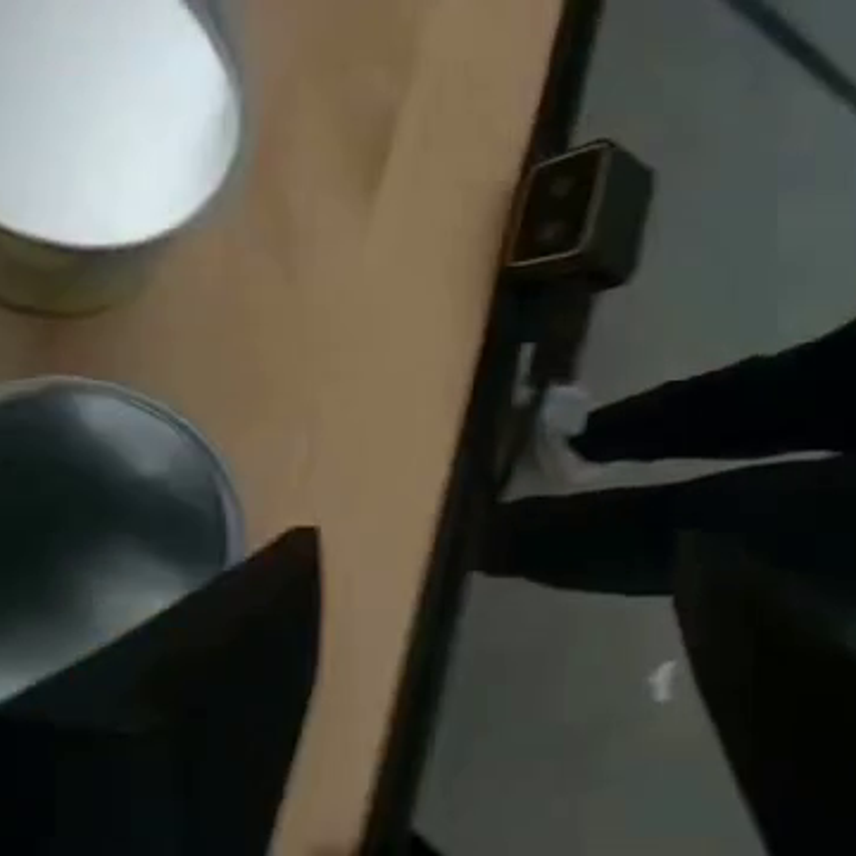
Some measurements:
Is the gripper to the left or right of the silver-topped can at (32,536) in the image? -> Right.
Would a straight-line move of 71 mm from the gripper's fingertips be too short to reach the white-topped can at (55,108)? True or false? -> True.
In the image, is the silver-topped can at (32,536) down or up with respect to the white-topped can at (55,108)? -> Down.
